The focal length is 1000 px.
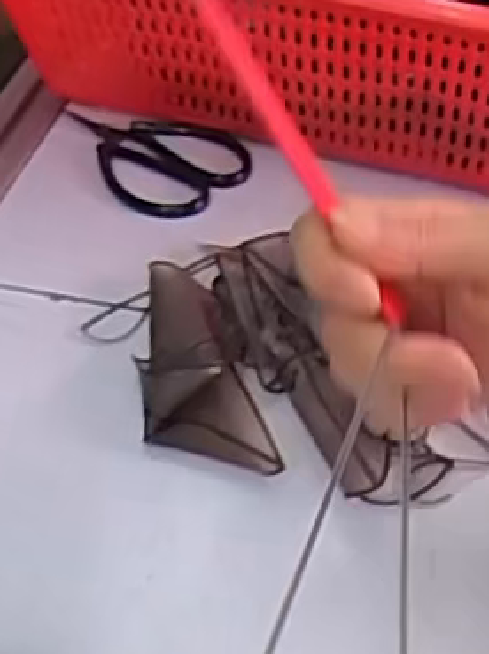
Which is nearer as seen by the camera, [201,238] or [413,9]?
[413,9]

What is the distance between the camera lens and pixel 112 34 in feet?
1.70

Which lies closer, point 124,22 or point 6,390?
point 6,390

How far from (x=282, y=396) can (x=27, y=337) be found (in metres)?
0.12

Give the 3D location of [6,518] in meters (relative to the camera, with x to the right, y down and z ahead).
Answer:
(-0.090, 0.073, 0.391)

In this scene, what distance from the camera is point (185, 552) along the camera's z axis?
1.234 feet

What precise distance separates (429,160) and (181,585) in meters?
0.26

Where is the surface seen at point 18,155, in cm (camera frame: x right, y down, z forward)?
(-12.1, -9.2, 54.9)

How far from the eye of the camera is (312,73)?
1.581ft

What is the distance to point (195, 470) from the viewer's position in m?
0.40

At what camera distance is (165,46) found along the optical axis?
20.25 inches

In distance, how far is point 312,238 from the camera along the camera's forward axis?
304 mm

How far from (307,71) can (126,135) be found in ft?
0.40

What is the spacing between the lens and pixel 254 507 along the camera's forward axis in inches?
15.17

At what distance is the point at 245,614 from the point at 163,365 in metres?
0.11

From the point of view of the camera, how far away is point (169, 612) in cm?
36.1

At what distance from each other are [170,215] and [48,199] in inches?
2.52

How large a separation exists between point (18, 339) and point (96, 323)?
3.5 centimetres

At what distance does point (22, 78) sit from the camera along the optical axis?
0.56m

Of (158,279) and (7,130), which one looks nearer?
(158,279)

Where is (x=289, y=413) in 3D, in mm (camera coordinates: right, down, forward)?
(19, 35, 411)

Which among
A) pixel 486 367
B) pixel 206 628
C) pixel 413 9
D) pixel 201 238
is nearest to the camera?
pixel 486 367

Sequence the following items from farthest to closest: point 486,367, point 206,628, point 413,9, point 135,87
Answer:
point 135,87
point 413,9
point 206,628
point 486,367
